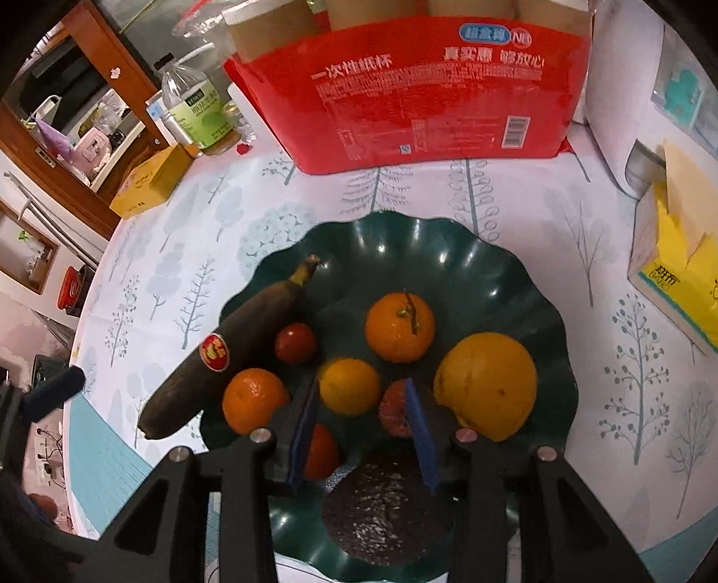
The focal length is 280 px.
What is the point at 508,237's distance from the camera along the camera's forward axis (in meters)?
0.188

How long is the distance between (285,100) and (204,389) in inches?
8.14

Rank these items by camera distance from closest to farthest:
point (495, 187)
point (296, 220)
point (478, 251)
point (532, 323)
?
point (532, 323) < point (478, 251) < point (495, 187) < point (296, 220)

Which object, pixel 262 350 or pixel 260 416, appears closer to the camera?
pixel 260 416

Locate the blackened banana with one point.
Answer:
(224, 351)

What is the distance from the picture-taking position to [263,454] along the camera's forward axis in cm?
6.7

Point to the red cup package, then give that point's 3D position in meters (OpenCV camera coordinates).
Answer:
[406, 91], at (0.034, -0.144, 0.161)

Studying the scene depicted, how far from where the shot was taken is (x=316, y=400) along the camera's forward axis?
0.105m

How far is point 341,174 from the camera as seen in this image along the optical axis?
0.850 ft

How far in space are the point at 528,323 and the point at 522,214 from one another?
10.3cm

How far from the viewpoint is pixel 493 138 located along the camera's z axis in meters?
0.197

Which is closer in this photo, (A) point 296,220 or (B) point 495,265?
(B) point 495,265

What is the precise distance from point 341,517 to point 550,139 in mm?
320

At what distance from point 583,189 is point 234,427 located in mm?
345

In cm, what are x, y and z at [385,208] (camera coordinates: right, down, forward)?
(2.2, -7.0, 22.6)

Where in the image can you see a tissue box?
[681, 278]

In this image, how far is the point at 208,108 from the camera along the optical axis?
0.948ft

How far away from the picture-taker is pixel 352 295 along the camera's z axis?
0.625ft

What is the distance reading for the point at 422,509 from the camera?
85 millimetres

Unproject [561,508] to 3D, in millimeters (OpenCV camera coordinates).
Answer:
(51, 54, 39)

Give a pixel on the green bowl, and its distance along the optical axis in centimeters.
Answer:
[452, 251], 17.3 centimeters
